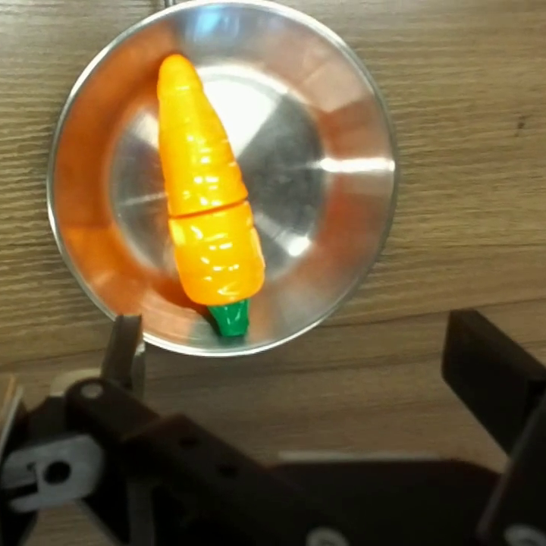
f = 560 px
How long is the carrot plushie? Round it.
11 centimetres or so.
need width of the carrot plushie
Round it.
The carrot plushie: about 3 centimetres.
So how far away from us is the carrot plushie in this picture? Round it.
The depth is 21 centimetres.
